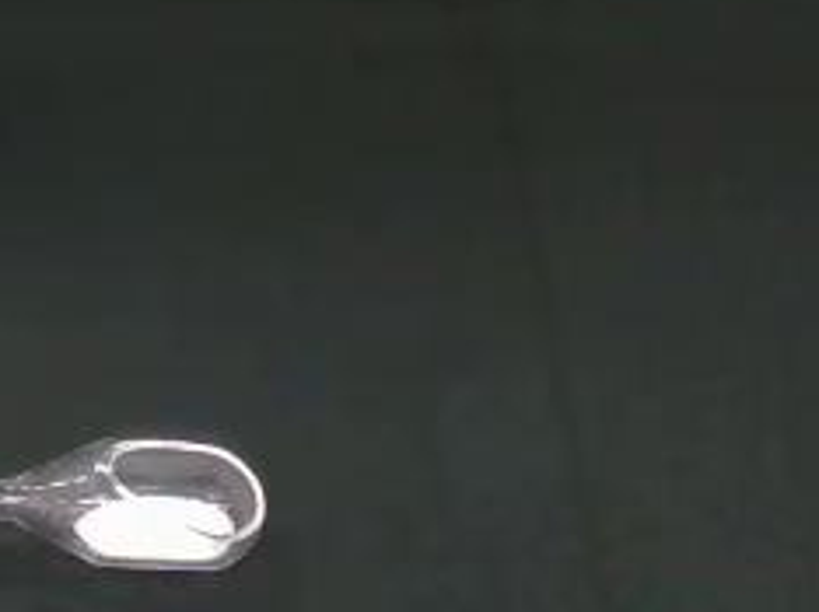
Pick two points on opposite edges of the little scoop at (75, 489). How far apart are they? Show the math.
Real size ≈ 2.8 cm
Edge pixels: (75, 452), (75, 554)
Apparent size = 554 − 452 = 102 px
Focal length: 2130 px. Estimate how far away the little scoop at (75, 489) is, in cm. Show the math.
Depth = focal length × real size / apparent size = 2130 × 2.8 / 102 = 58.5 cm
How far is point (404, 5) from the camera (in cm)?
79.8
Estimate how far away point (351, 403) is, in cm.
64.9
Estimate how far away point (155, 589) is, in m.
0.595
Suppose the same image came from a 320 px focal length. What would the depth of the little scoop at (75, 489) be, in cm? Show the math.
Depth = focal length × real size / apparent size = 320 × 2.8 / 102 = 8.8 cm
